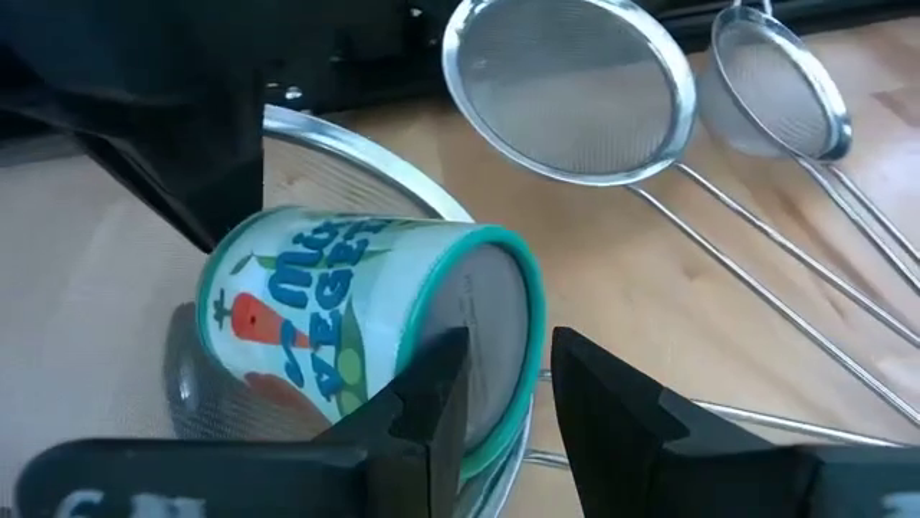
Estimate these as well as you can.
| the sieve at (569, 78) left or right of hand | Right. |
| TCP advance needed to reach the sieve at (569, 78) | 13.8 cm. |
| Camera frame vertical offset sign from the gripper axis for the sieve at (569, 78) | Up. |
